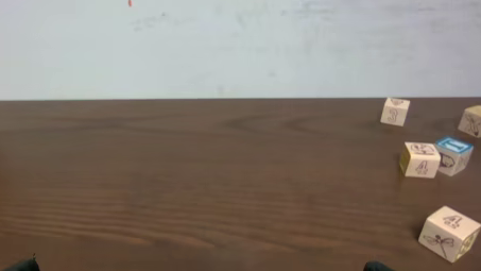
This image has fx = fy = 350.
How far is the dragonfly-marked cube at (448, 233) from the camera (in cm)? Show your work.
Actual size ≈ 3.9 cm
Edges: (438, 254), (459, 213)
Size in pixels = √((459 − 438)² + (254 − 213)²) = 46 px
Depth = focal length × actual size / size in pixels = 350 × 3.9 / 46 = 29.7 cm
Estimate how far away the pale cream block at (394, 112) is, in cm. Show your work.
Actual size ≈ 3.7 cm
Edges: (392, 124), (397, 98)
Size in pixels = √((397 − 392)² + (124 − 98)²) = 26 px
Depth = focal length × actual size / size in pixels = 350 × 3.7 / 26 = 49.8 cm
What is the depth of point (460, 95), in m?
0.559
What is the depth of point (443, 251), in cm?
29.1
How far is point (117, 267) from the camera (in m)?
0.310
